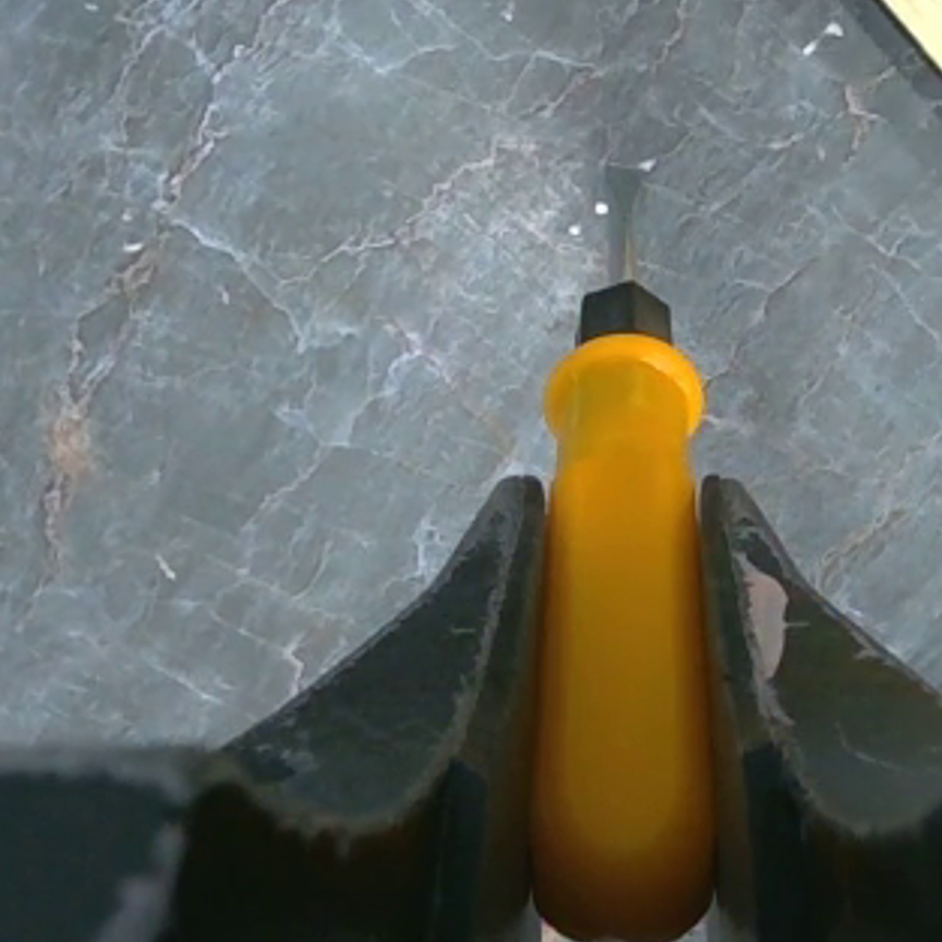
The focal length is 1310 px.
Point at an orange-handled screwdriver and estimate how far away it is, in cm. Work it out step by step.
Pixel: (618, 612)
Opposite edges: (546, 559), (699, 559)
Apparent span = 699 - 546 = 153 px
True span ~ 1.4 cm
Depth = focal length * true span / apparent span = 1310 * 1.4 / 153 = 12.0 cm
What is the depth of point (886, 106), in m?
0.272
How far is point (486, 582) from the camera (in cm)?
10.8
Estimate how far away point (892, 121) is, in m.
0.273
